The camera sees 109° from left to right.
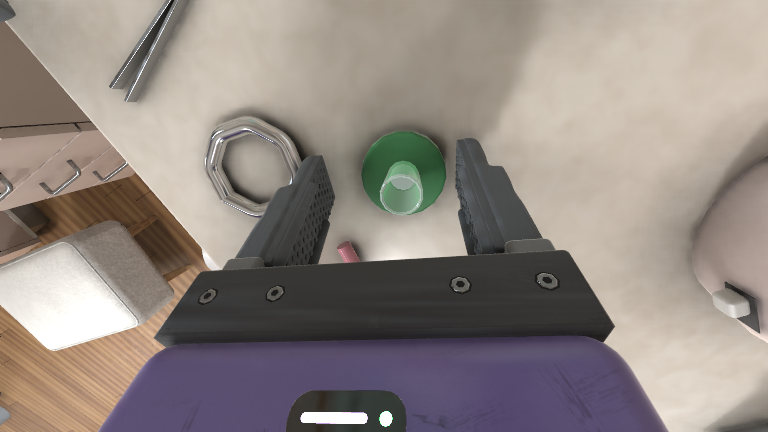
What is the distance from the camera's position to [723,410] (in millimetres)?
219

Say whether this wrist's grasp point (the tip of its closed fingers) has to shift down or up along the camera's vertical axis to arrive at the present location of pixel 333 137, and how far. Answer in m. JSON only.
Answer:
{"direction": "up", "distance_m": 0.022}

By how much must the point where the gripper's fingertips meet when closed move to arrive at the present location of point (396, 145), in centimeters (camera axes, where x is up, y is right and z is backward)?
(1.4, 0.3, 0.0)

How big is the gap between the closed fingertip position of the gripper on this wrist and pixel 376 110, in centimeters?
3.6

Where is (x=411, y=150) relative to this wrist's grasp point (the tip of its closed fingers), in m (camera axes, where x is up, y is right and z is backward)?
(0.011, 0.011, -0.001)

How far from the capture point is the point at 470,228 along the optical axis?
118mm

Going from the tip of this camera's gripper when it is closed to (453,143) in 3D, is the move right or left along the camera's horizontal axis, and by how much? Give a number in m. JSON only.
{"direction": "right", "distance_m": 0.036}

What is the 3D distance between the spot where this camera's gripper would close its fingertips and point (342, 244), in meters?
0.065

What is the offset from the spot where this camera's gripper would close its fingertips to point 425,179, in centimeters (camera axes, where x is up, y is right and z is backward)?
(-0.4, 2.0, -0.6)

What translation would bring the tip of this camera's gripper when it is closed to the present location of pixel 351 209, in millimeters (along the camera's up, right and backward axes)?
(-20, -25, -30)

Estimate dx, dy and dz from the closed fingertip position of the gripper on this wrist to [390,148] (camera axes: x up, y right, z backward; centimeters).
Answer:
(1.2, 0.0, -0.1)

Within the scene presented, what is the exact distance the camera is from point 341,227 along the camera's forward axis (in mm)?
187

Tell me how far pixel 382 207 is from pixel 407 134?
0.146ft

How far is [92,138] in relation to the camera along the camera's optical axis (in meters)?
0.633

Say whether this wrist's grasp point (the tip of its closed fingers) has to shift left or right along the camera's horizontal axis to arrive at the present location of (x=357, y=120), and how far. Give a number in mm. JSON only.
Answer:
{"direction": "left", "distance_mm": 19}

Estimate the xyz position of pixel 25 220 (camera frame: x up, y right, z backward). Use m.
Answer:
(-0.019, -1.541, -1.195)

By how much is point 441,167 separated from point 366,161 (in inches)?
1.65

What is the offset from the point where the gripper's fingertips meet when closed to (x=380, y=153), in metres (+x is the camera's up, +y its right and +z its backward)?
(0.010, -0.006, -0.003)

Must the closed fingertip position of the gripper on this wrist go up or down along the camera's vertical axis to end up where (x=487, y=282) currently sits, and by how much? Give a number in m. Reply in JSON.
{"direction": "down", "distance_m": 0.039}

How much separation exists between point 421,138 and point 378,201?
0.043m
